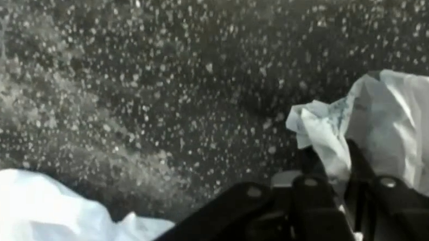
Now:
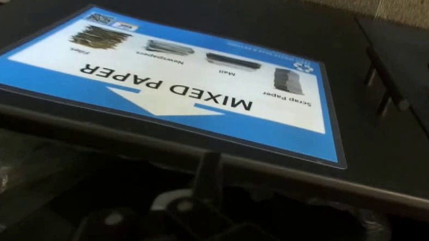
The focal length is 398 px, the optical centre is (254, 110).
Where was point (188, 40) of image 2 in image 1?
out of view
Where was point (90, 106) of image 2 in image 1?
out of view
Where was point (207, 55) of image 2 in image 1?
out of view
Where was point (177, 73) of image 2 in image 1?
out of view
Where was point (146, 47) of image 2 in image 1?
out of view
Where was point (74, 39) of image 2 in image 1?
out of view
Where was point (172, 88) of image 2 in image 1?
out of view
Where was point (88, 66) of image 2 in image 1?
out of view
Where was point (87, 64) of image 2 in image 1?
out of view
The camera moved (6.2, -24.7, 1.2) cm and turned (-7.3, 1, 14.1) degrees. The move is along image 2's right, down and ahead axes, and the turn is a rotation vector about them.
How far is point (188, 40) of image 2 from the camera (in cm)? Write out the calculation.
In image 1: out of view, so can't triangulate
Depth ~ 44.9 cm
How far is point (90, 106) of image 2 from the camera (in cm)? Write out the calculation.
In image 1: out of view, so can't triangulate
Depth ~ 28.7 cm
